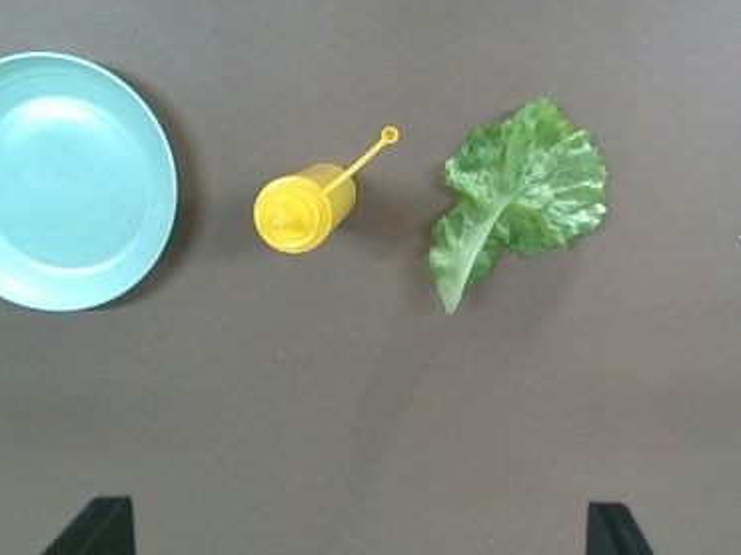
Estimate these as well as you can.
Input: How far forward must the end effector still travel before its fingertips draw level with the yellow squeeze bottle @ x=300, y=206, in millimeters? Leave out the unit.
Output: 303
Input: What lateral offset separates the yellow squeeze bottle @ x=300, y=206 from the gripper's fingertips, in millimeters? Leave out the unit. Count left as positive.
Output: 56
